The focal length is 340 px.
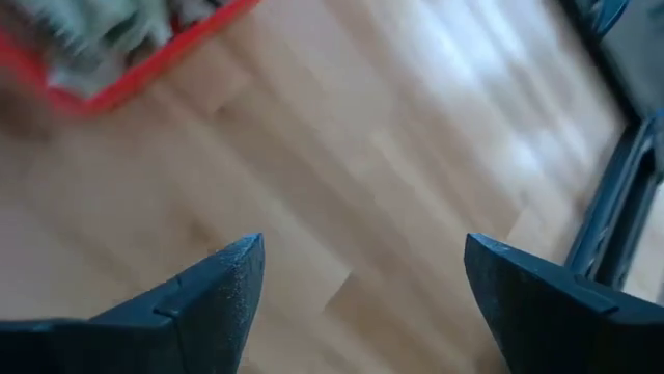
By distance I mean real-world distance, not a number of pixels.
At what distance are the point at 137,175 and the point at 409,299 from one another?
21.6 centimetres

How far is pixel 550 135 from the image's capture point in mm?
387

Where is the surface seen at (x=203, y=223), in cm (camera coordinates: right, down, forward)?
(-8.1, 2.2, 20.6)

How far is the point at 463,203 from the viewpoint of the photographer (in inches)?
12.31

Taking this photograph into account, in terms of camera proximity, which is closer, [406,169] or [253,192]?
[253,192]

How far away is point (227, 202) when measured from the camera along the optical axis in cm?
21.4

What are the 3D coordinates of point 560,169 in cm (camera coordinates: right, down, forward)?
(26.2, -2.1, 39.1)

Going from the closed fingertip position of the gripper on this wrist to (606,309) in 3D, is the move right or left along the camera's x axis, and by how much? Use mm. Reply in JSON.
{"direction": "right", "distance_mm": 39}

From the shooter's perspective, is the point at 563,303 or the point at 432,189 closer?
the point at 563,303

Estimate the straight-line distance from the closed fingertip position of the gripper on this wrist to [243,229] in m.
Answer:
0.13

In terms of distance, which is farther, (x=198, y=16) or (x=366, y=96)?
(x=366, y=96)

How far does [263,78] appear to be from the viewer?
0.761 feet

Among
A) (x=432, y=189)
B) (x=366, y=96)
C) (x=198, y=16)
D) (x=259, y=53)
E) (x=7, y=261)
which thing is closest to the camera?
(x=7, y=261)

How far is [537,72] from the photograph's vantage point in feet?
1.26

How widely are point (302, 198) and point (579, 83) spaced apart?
1.336ft

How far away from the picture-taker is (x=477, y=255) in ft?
0.32

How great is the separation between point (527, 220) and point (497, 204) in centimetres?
5.0

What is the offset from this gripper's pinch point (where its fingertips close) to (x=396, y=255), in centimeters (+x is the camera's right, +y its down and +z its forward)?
(3.8, 3.6, 16.4)

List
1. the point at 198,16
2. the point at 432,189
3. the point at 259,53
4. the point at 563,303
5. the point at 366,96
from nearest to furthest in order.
the point at 563,303
the point at 198,16
the point at 259,53
the point at 366,96
the point at 432,189

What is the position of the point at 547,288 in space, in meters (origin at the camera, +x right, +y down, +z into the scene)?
(0.045, 0.021, 0.071)

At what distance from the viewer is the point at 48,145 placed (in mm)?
173

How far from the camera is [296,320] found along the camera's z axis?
0.749 ft

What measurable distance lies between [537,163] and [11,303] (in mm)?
441

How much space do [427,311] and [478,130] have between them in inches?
7.03

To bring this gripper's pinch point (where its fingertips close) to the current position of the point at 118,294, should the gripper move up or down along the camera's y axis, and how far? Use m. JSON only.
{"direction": "down", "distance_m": 0.039}

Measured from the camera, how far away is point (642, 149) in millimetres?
446

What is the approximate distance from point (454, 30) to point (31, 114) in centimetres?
33.4
